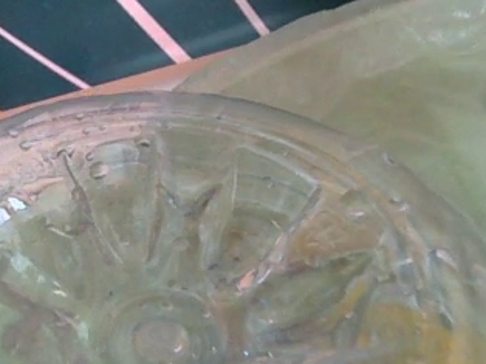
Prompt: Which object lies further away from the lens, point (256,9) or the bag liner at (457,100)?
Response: point (256,9)

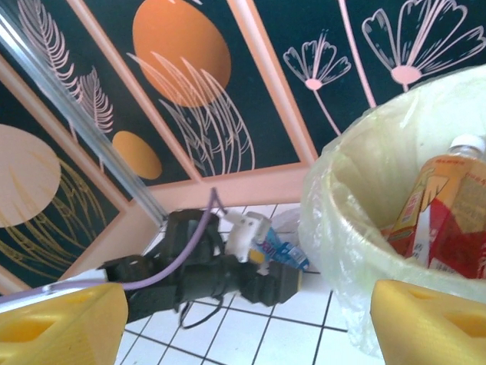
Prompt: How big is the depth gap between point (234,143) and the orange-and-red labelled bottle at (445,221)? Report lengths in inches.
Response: 18.5

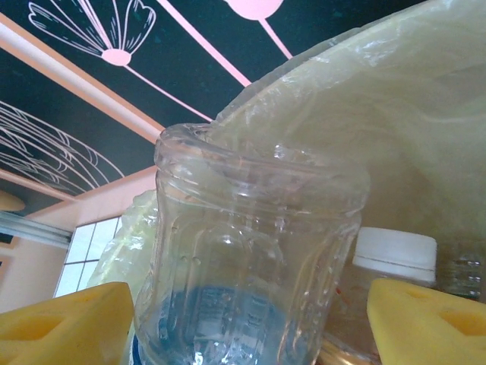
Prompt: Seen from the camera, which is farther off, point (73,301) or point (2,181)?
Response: point (2,181)

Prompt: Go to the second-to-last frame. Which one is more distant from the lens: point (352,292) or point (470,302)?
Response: point (352,292)

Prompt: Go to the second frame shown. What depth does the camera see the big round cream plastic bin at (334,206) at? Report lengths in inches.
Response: 9.7

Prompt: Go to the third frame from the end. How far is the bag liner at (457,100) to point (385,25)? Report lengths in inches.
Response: 1.2

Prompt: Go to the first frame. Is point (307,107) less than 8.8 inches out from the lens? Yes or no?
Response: Yes.

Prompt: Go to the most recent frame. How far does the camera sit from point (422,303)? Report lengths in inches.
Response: 2.8

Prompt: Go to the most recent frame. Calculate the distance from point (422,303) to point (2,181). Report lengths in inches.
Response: 28.2

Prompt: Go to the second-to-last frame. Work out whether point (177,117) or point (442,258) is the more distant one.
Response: point (177,117)

